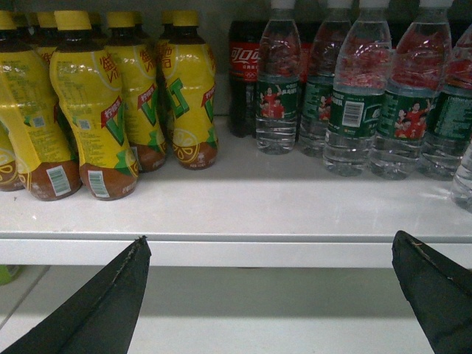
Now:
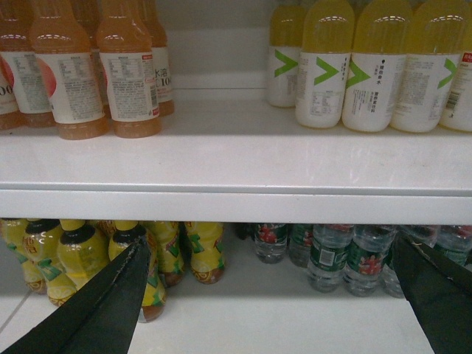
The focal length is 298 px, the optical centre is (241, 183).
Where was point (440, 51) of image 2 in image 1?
out of view
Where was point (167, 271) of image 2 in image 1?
[140, 142]
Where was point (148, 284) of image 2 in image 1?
[109, 133]
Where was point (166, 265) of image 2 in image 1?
[139, 133]
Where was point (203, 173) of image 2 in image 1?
out of view
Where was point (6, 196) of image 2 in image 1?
out of view
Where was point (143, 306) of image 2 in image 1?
[103, 168]
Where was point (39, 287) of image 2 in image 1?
out of view
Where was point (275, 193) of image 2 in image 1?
out of view
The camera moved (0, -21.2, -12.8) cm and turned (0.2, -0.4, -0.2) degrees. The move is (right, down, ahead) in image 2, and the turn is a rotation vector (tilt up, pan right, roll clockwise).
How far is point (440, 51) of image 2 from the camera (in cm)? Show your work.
In image 1: out of view, so can't triangulate
Depth by eye ≈ 35.4 cm
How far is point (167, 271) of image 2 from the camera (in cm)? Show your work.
In image 1: (140, 142)
Lens distortion: small
Corrected for the turn = (140, 142) rotated by (-0.2, 0.4, 0.2) degrees = (143, 143)
Shift in y = 143 - 271 = -128 px
Pixels from centre = 143 - 183 = -40 px
Depth = (focal length * move down - pixels from centre * move ahead) / shift = (298 * (-21.2) - (-40) * (-12.8)) / (-128) = (-6317.6 - 512) / (-128) = -6829.6 / (-128) = 53.4 cm
